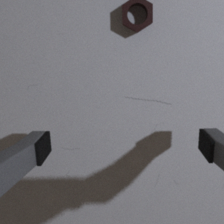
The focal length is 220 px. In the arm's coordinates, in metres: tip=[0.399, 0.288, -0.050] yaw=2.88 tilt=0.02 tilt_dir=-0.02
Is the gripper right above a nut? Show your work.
Nut: pixel (140, 3)
Spot straight below the gripper: (125, 123)
Error right in the picture ≈ 0.010 m
Error up in the picture ≈ 0.082 m
Picture right, in the arm's axes = (cos(yaw), sin(yaw)) = (cos(2.88), sin(2.88)) = (-0.966, 0.259)
Picture up, in the arm's axes = (-sin(yaw), cos(yaw)) = (-0.259, -0.966)
Move = error right × picture right + error up × picture up = 0.010 × (-0.966, 0.259) + 0.082 × (-0.259, -0.966) = (-0.031, -0.077) m
Target = tip + move = (0.399, 0.288) + (-0.031, -0.077) = (0.368, 0.211) m
Length of the move = √((-0.031)² + (-0.077)²) = 0.083 m
Lined up (within 0.02 m)? 0.083 ≥ 0.02, so no
